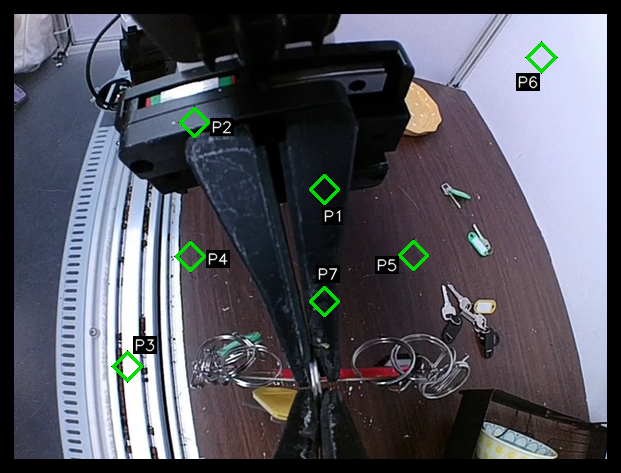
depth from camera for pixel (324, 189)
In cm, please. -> 8.2 centimetres.
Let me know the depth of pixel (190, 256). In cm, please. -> 36.3 centimetres.
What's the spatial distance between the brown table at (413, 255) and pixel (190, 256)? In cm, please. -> 30.8 centimetres.
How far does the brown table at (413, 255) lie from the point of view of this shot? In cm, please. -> 44.9 centimetres.
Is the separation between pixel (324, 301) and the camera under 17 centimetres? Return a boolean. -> True
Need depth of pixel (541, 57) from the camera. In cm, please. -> 51.1 centimetres.
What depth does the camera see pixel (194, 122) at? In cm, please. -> 7.9 centimetres.
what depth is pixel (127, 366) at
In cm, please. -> 28.4 centimetres.
